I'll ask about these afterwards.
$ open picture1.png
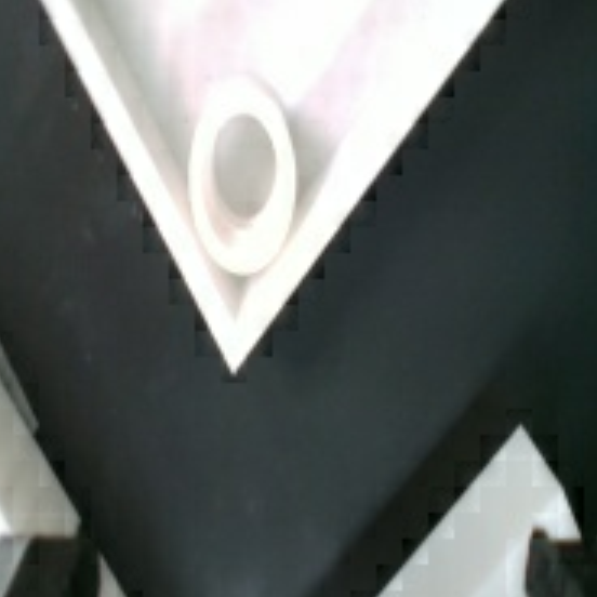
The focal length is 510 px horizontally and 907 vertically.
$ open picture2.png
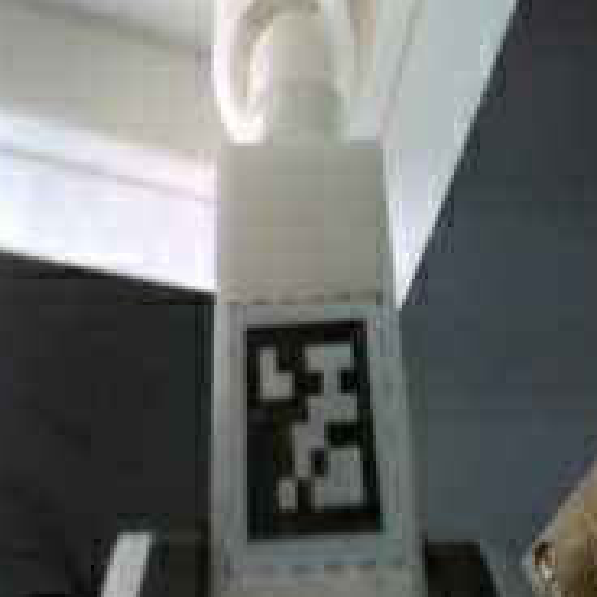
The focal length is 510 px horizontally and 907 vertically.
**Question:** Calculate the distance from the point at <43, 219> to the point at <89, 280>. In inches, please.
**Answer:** 2.2

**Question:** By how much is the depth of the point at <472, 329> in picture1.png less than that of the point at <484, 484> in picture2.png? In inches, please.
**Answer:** 2.6

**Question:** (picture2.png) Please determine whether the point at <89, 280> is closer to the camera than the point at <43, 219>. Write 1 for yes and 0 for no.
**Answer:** 0

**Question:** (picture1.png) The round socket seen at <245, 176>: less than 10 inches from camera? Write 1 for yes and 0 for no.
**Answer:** 1

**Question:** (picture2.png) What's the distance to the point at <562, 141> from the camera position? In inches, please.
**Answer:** 6.8

